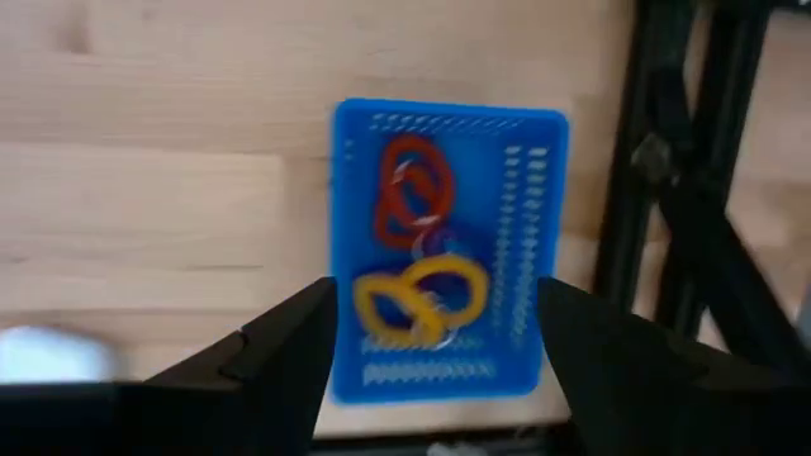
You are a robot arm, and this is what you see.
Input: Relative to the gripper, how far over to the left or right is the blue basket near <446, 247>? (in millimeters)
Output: 15 mm to the right.
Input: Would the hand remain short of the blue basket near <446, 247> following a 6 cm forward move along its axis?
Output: Yes
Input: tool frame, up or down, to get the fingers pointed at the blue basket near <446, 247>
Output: Down.
